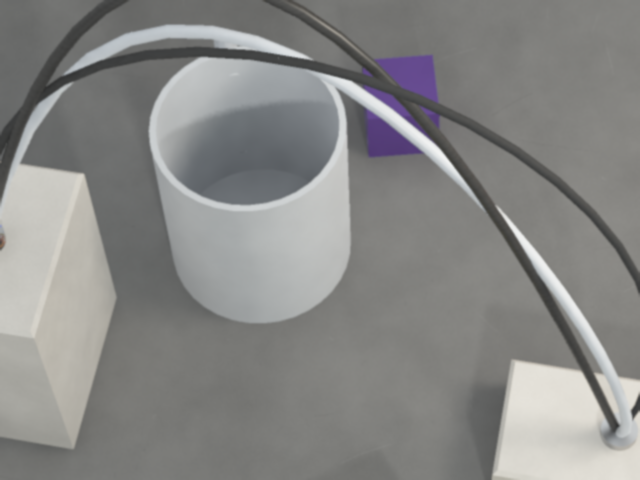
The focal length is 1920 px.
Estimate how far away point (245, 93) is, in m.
0.933
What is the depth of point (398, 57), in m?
0.987
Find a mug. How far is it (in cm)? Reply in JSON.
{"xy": [253, 160], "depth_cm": 98.6}
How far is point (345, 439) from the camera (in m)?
0.921
